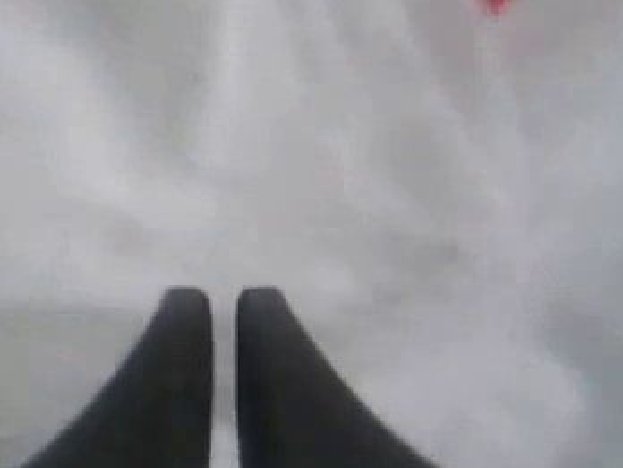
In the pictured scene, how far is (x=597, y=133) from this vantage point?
0.602 ft

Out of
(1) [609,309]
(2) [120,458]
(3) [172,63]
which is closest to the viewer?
(2) [120,458]

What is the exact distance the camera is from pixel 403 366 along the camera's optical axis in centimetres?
19.3

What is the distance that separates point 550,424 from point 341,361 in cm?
5.2

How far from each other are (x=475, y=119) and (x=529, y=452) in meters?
0.080

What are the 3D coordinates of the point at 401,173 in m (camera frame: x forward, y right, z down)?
(0.177, 0.018, -0.012)

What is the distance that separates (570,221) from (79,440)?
129 mm

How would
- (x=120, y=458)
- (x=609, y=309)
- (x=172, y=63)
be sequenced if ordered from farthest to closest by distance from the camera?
(x=609, y=309), (x=172, y=63), (x=120, y=458)

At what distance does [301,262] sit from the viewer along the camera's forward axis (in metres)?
0.179

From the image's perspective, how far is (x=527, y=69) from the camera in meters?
0.175

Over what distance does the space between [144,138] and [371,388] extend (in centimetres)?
7.4

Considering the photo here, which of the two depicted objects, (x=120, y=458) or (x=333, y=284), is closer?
(x=120, y=458)

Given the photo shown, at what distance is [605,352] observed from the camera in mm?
203

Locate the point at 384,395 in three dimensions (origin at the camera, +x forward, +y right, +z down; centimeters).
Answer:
(19.5, 1.5, 3.5)

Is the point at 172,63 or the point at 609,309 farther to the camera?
the point at 609,309

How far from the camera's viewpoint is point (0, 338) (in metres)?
0.173

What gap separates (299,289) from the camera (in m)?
0.181

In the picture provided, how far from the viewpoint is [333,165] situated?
6.82 inches

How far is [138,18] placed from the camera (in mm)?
154

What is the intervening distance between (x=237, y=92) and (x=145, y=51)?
0.061 ft

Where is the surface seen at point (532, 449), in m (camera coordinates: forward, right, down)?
(0.208, 0.049, 0.048)

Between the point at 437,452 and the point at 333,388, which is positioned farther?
the point at 437,452
